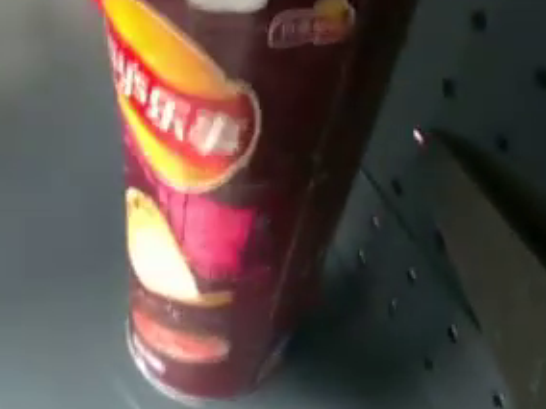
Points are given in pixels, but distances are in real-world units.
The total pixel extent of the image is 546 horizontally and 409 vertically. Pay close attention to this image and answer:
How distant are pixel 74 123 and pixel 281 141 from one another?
244mm

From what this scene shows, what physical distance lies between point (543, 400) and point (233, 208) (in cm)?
8.1

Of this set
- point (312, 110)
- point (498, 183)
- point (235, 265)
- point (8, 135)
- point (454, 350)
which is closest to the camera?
point (498, 183)

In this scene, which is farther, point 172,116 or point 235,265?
point 235,265

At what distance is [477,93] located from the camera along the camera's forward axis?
20.2cm

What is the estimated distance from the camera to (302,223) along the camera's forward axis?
0.565ft

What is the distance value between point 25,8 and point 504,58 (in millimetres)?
331

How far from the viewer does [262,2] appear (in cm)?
11.0

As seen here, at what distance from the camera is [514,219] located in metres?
0.10

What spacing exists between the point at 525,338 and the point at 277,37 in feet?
0.20

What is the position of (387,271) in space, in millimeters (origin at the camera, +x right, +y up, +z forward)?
(45, -27, 275)

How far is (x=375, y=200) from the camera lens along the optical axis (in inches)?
10.32

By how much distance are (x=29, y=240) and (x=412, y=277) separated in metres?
0.18

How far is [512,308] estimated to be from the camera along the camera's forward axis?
101 mm

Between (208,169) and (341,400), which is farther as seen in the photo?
(341,400)

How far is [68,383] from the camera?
26.1 centimetres

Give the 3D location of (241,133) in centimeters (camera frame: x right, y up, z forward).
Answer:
(-0.7, 1.5, 13.6)

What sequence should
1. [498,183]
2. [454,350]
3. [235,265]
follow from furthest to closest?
1. [454,350]
2. [235,265]
3. [498,183]

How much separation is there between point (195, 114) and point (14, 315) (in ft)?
0.61

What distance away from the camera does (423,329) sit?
10.57 inches

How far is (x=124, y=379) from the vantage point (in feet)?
0.88

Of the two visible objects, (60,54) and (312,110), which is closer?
(312,110)

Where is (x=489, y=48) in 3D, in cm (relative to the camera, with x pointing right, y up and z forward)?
(6.0, 4.5, 19.3)
